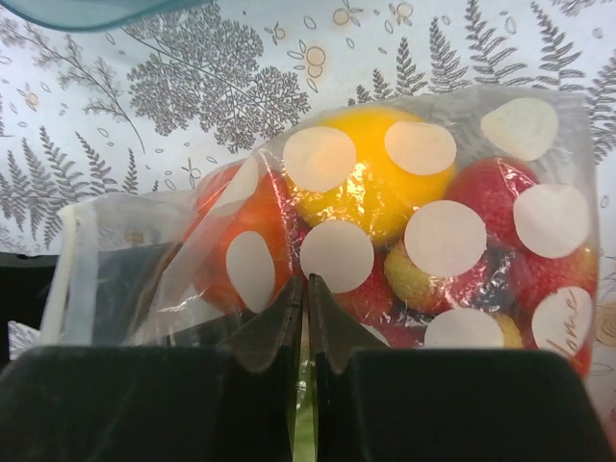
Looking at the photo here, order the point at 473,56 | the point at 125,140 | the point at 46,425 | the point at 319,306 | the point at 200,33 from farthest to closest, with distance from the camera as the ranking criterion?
the point at 125,140, the point at 200,33, the point at 473,56, the point at 319,306, the point at 46,425

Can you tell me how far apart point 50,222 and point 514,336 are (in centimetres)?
31.3

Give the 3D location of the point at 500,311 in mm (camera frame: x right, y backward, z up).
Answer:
(73, -141, -29)

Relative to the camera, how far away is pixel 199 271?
145mm

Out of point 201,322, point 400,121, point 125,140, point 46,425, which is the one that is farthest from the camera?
point 125,140

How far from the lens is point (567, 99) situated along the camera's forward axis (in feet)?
0.62

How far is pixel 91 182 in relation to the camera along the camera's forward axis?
0.27 meters

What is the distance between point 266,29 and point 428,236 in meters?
0.16

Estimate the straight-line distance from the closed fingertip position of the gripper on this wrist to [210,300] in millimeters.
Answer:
37

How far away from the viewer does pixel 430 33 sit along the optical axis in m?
0.20

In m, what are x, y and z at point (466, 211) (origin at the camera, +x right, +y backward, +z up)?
(0.061, -0.145, 0.009)

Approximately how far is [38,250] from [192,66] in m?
0.19

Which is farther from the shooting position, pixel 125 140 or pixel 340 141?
pixel 125 140

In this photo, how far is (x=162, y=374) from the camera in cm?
3.3

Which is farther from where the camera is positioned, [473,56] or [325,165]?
[473,56]

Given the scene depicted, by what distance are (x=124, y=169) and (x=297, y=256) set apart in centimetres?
17.3

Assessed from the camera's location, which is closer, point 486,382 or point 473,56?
point 486,382

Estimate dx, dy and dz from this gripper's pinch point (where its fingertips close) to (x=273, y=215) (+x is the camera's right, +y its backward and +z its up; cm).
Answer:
(-1.2, -0.3, 2.7)

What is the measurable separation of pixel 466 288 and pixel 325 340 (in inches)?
3.16

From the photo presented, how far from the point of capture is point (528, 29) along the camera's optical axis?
188 millimetres

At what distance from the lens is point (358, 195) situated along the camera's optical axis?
0.15 meters

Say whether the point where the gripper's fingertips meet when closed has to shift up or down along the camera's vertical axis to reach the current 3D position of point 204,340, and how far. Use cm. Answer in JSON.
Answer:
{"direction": "down", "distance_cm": 1.9}

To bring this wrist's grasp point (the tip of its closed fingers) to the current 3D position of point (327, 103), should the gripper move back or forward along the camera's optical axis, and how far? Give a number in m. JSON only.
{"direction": "forward", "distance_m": 0.070}

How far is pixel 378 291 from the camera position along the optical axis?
145 mm

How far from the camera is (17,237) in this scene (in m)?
0.30

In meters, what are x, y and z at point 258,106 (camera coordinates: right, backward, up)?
(-0.030, -0.228, 0.078)

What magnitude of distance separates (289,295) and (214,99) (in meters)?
0.16
